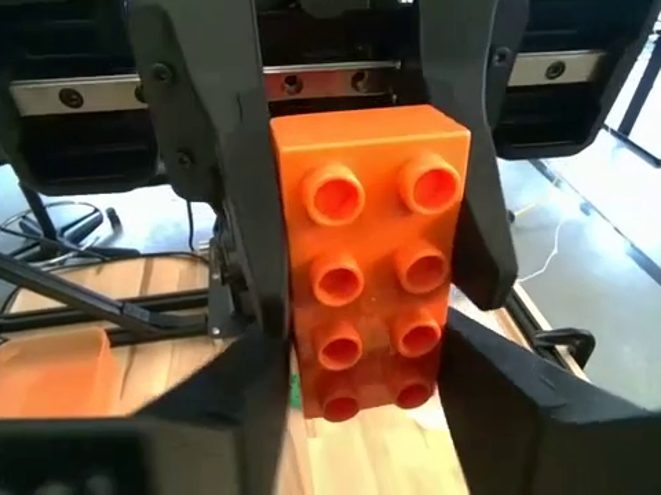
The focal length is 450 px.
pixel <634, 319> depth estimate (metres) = 1.9
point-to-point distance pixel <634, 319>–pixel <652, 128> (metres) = 1.9
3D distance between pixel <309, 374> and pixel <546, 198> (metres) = 2.7
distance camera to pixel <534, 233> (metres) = 2.3
